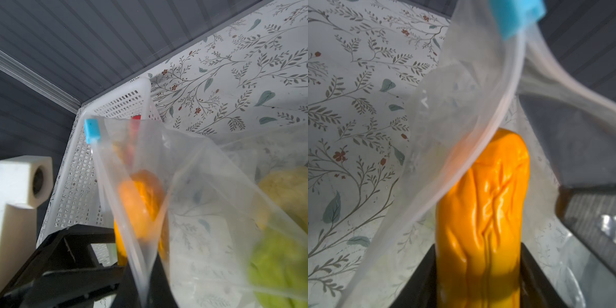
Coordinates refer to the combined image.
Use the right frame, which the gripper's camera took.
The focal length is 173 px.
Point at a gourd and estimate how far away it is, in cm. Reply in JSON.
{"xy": [484, 202], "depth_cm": 6.3}
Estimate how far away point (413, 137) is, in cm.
27.0
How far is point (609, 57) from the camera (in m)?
0.43
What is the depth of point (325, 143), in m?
0.21
